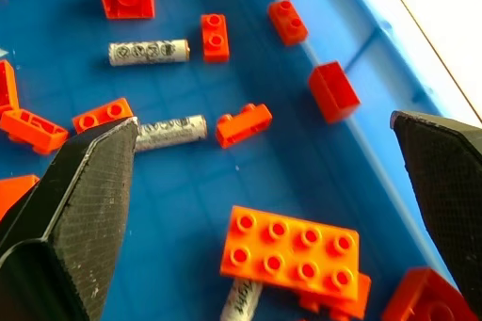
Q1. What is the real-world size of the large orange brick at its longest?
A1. 59 mm.

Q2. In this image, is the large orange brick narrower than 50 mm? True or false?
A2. True.

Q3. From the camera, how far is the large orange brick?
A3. 163 mm.

